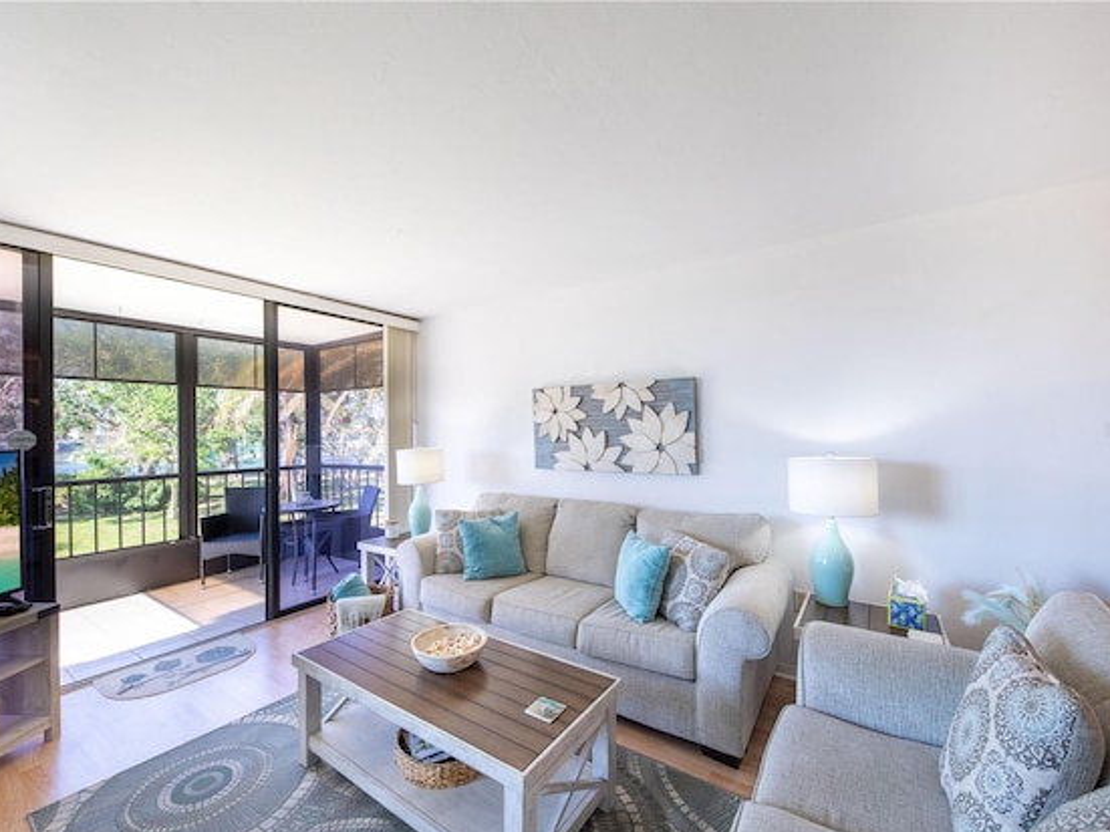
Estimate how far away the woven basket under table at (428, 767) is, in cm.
168.1
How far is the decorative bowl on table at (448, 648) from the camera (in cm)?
190.0
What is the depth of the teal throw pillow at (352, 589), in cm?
302.1
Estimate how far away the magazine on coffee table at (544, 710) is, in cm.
159.5
